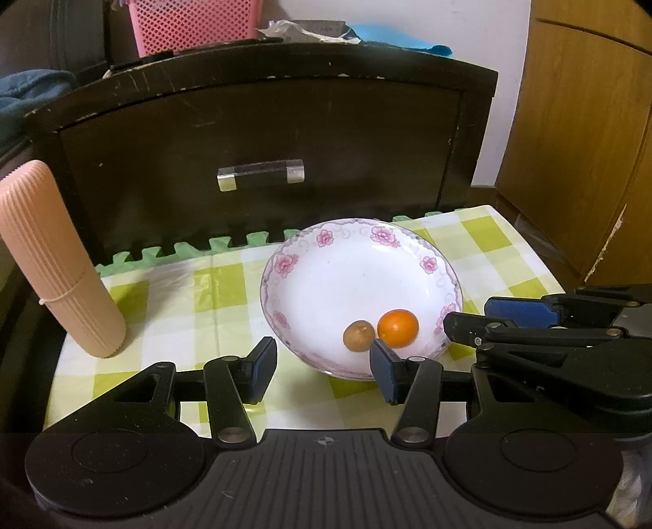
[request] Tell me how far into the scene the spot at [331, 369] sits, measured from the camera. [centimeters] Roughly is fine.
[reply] 22 centimeters
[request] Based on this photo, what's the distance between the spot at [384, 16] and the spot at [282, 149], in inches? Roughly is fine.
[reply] 21 inches
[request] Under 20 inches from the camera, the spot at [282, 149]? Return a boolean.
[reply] true
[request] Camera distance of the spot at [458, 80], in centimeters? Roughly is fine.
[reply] 26 centimeters
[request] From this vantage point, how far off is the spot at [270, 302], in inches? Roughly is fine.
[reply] 10 inches
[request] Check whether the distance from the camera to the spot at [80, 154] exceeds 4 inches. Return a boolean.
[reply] true
